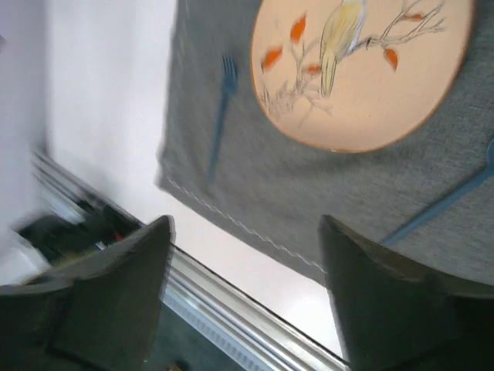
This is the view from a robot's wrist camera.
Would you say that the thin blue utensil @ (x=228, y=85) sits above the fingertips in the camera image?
yes
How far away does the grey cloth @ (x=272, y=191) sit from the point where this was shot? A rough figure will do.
39 centimetres
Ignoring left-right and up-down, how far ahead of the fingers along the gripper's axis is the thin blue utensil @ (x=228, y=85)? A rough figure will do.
26 centimetres
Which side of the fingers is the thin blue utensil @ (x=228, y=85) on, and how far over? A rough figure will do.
2 centimetres left
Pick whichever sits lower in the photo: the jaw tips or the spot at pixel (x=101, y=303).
the spot at pixel (x=101, y=303)
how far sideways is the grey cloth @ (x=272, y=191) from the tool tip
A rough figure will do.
3 centimetres right
